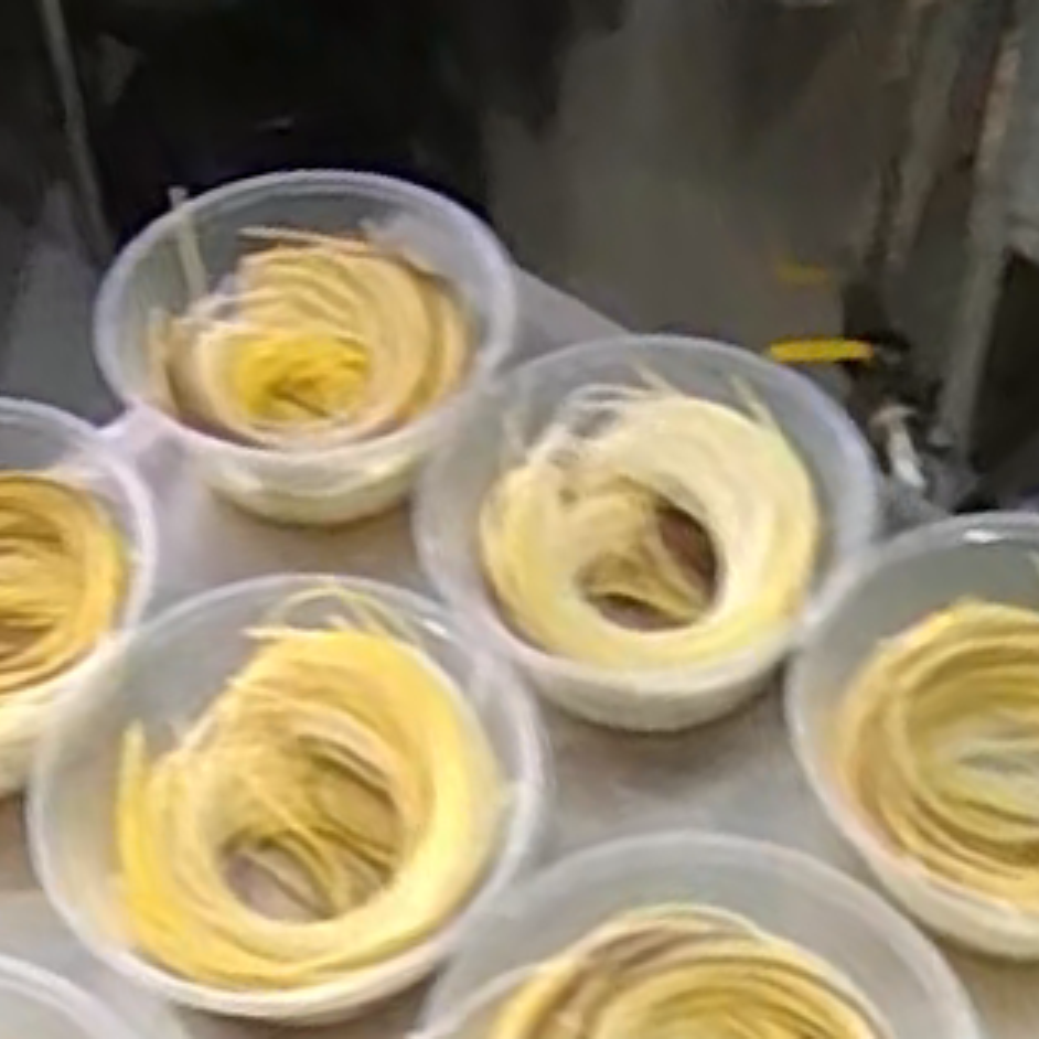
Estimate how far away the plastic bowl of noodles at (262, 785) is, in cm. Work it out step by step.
Opposite edges: (25, 799), (548, 799)
Physical span ≈ 18.7 cm
Span in pixels = 548 − 25 = 523 px
Focal length ≈ 1930 px
Distance = focal length × physical span ÷ span in pixels = 1930 × 18.7 ÷ 523 = 69.0 cm
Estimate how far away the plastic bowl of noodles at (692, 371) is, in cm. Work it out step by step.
Opposite edges: (785, 367), (541, 697)
Physical span ≈ 16.3 cm
Span in pixels = √((785 − 541)² + (697 − 367)²) = 410 px
Distance = focal length × physical span ÷ span in pixels = 1930 × 16.3 ÷ 410 = 76.7 cm
